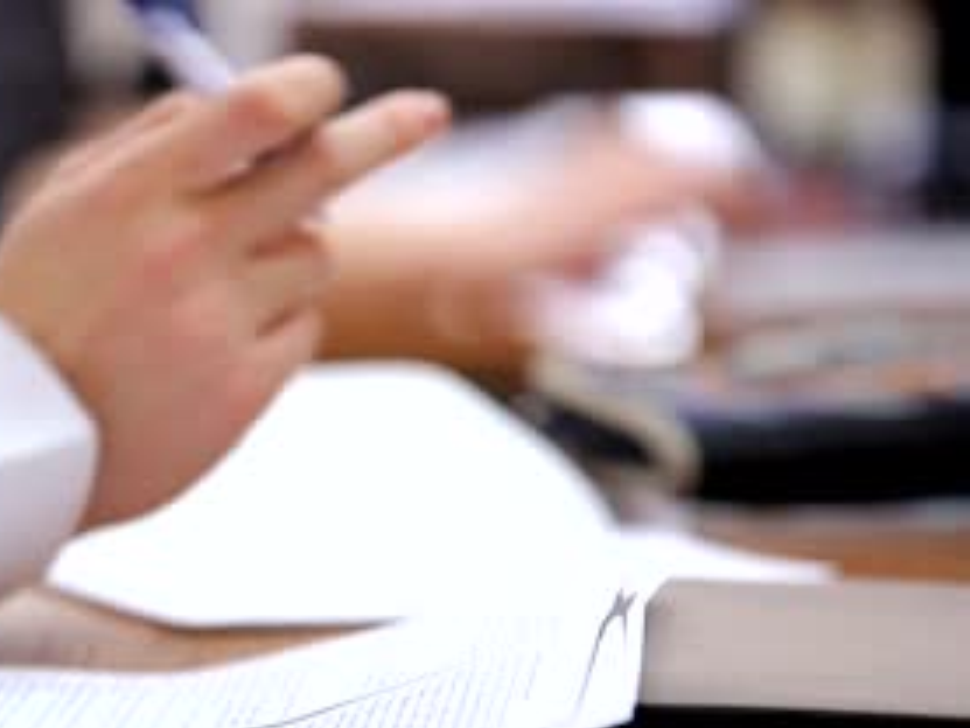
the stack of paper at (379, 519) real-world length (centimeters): 27
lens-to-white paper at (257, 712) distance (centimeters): 129
